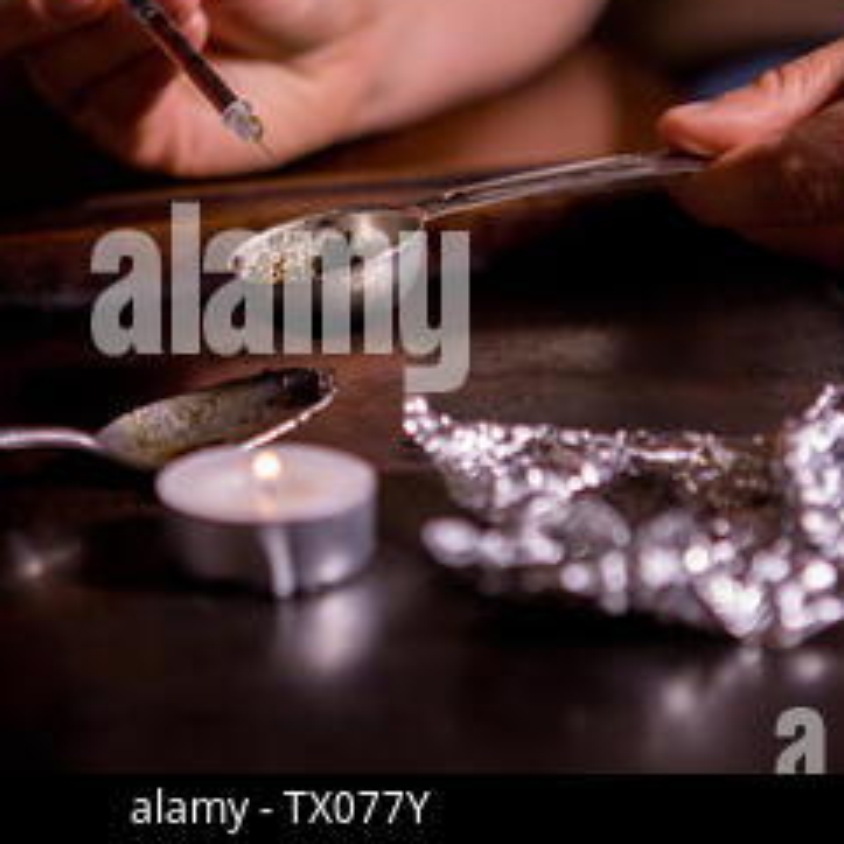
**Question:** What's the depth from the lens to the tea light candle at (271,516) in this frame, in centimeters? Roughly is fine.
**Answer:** The tea light candle at (271,516) sits about 41 centimeters away.

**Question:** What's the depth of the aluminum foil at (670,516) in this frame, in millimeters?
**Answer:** Somewhere near 408 millimeters.

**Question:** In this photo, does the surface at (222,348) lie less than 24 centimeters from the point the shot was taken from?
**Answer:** Nope.

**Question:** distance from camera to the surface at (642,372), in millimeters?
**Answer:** Close to 497 millimeters.

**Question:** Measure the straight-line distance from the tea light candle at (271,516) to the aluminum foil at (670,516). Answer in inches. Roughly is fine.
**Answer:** Estimated: 3 inches.

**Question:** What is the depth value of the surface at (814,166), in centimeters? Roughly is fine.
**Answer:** About 52 centimeters.

